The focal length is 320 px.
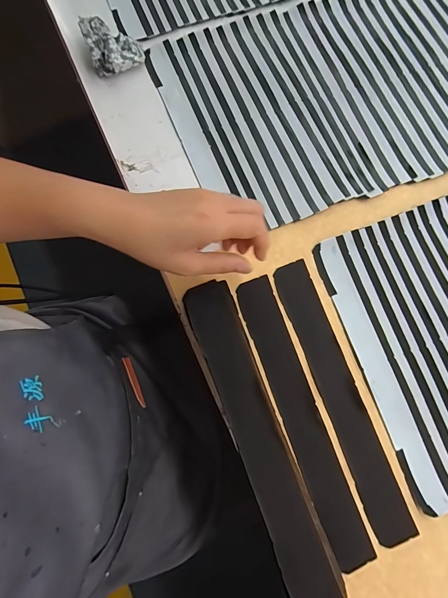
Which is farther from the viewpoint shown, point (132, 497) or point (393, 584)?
point (132, 497)

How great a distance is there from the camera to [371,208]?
1.051 ft

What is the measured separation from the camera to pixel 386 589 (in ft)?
0.92

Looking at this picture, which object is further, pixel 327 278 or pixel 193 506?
pixel 193 506

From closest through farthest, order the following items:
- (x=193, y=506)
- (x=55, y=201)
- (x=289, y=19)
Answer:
(x=55, y=201)
(x=289, y=19)
(x=193, y=506)

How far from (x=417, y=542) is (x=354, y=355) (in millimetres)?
160

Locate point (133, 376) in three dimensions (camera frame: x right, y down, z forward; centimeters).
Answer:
(-11.5, 9.7, 44.0)

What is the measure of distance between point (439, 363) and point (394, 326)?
0.05 meters

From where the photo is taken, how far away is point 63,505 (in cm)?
24.7

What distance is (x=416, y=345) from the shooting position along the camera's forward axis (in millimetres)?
304

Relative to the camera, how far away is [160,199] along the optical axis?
25.3 cm

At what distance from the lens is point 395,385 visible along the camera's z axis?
11.85 inches

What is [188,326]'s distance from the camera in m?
0.32

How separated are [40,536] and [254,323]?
0.22m

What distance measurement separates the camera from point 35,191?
0.861ft

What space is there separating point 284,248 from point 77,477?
10.18 inches

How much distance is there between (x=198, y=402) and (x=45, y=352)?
0.864 feet

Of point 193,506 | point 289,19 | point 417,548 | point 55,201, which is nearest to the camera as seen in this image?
point 55,201

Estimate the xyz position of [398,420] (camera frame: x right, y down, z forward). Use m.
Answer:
(0.165, 0.111, 0.299)

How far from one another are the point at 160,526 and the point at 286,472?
0.27m

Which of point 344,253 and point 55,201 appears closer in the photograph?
point 55,201

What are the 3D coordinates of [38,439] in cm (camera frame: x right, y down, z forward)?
(-12.4, 9.3, 23.9)

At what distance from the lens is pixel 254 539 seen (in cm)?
99.2
